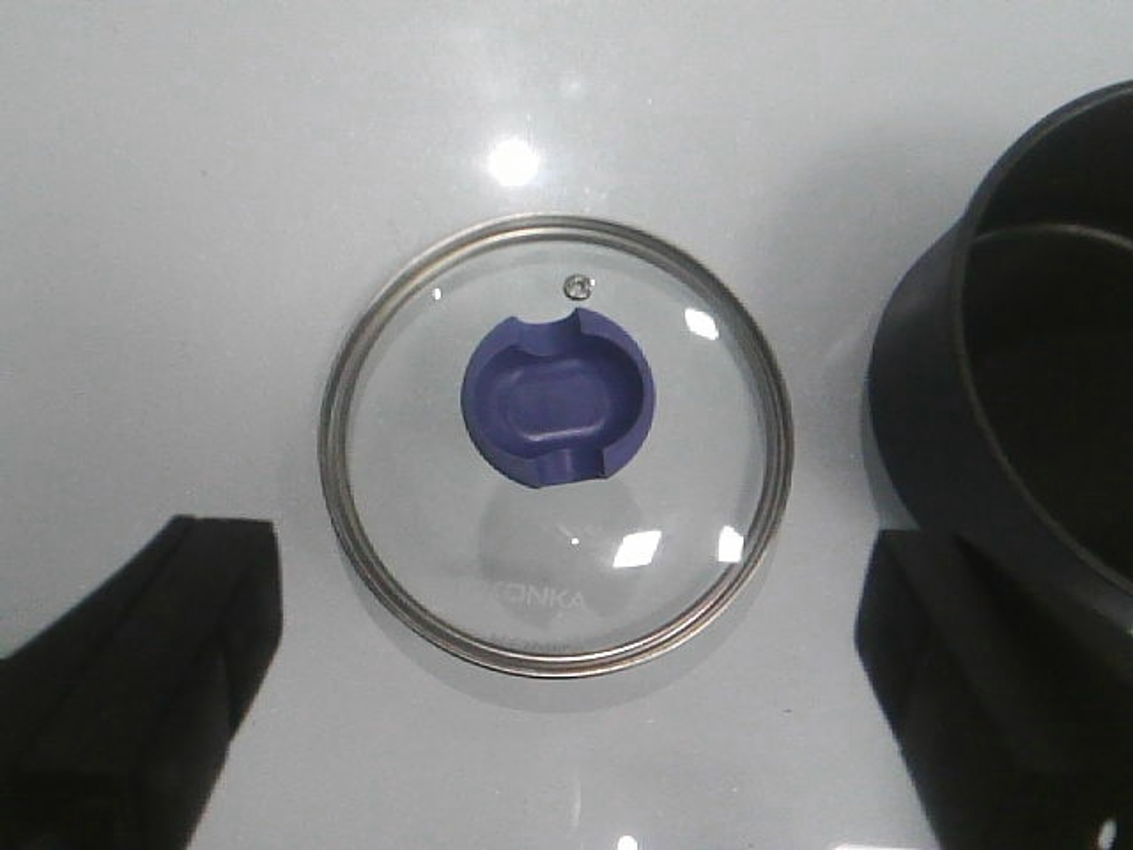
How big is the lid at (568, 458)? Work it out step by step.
Actual size ≈ 17.4 cm
Edge pixels: (392, 282), (720, 610)
Size in pixels = √((720 - 392)² + (610 - 282)²) = 464 px
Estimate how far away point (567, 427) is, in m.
0.278
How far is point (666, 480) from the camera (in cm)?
32.5
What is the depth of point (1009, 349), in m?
0.339
